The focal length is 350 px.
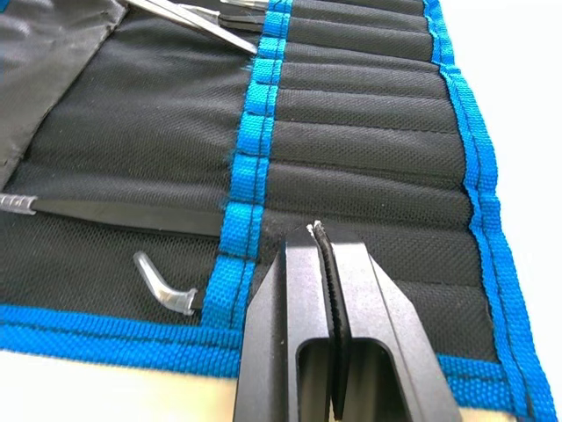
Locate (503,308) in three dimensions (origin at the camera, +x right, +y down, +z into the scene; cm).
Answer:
(6.2, 2.8, 9.5)

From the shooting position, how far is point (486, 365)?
8.6 cm

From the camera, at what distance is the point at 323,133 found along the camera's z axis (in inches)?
4.97

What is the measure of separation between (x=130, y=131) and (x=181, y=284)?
2.29 inches

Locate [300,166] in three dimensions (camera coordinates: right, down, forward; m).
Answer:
(0.007, -0.014, 0.120)

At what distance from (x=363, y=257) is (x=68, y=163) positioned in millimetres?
101

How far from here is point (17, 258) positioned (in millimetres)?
99

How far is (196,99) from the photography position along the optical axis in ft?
0.43

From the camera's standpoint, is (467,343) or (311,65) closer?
(467,343)

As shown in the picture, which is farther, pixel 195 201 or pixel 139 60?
pixel 139 60

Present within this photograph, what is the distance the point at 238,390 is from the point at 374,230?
0.07 m

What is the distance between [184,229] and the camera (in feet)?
0.35

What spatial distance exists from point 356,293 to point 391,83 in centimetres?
11.2

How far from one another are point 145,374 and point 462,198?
0.11 m

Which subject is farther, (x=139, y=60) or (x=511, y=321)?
(x=139, y=60)

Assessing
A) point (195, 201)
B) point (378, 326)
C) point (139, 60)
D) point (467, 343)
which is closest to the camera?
point (378, 326)

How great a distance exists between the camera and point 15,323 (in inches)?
3.52

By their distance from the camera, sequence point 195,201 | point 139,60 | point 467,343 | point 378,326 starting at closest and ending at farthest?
point 378,326 → point 467,343 → point 195,201 → point 139,60

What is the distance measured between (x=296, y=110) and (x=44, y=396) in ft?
0.38

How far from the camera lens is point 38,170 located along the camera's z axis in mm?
123

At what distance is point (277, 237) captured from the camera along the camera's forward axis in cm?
10.7

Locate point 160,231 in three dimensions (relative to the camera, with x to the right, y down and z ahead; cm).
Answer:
(-3.7, 0.8, 10.6)

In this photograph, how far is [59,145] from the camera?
11.7cm
